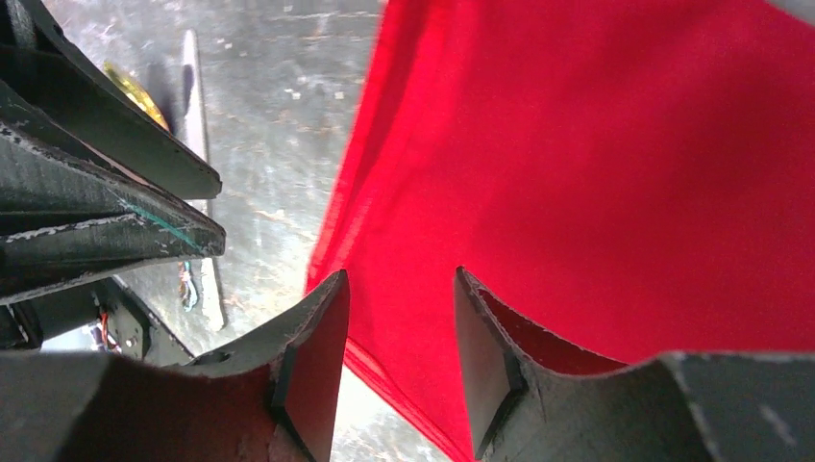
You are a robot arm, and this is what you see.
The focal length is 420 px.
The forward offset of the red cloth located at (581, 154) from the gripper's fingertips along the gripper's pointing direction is 4 cm.
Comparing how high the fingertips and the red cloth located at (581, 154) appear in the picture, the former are lower.
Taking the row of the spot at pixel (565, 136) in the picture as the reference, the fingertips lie below it.
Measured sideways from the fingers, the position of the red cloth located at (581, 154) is 7 cm to the right.
